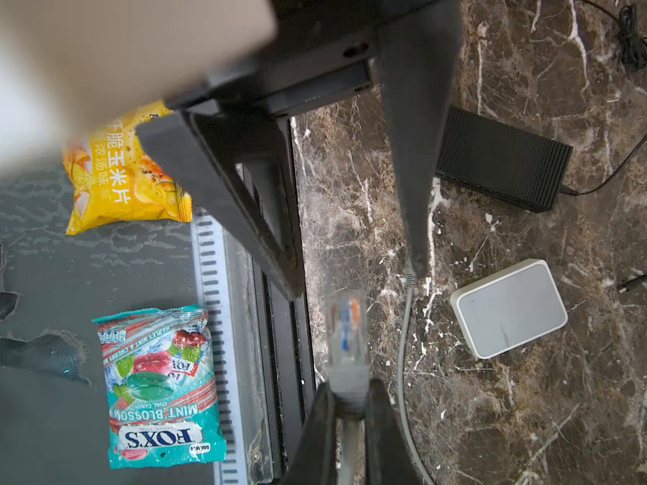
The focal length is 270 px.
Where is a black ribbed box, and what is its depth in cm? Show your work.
Pixel: (506, 160)
Endpoints: (489, 194), (512, 126)
Apparent span = √((512 - 489)² + (194 - 126)²) = 72 px
Actual span ≈ 7.1 cm
Distance from the camera = focal length × actual span / apparent span = 270 × 7.1 / 72 = 26.6 cm
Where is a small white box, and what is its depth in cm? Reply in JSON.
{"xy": [510, 308], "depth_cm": 28.8}
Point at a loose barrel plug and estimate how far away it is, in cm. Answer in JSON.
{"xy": [629, 285], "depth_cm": 29.9}
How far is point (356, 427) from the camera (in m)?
0.086
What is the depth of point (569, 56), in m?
0.309
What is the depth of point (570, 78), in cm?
30.9
